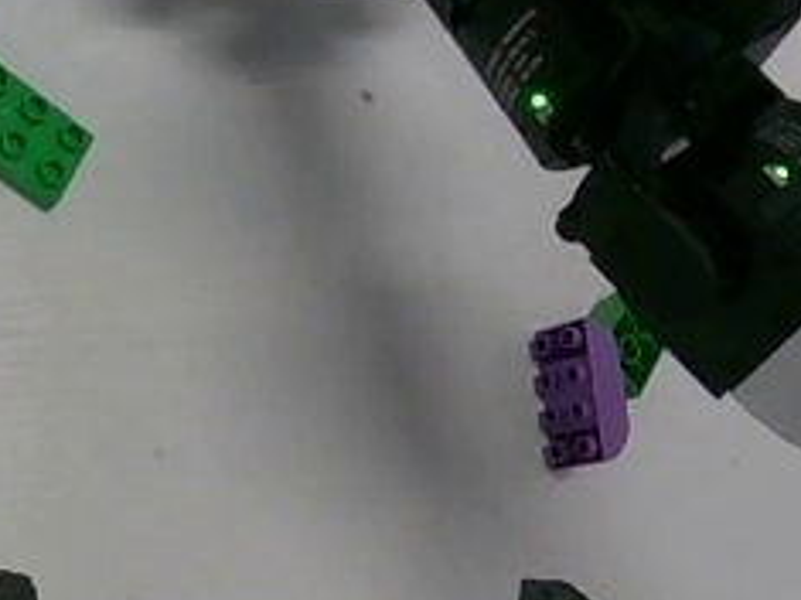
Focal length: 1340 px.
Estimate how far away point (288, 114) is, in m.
0.539
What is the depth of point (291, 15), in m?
0.547
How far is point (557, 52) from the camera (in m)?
0.398
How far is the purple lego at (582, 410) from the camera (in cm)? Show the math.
Real size ≈ 6.2 cm
Edges: (573, 321), (588, 464)
Size in the image = sqrt((588 - 573)^2 + (464 - 321)^2) = 144 px
Distance from the camera = focal length * real size / size in the image = 1340 * 6.2 / 144 = 57.7 cm
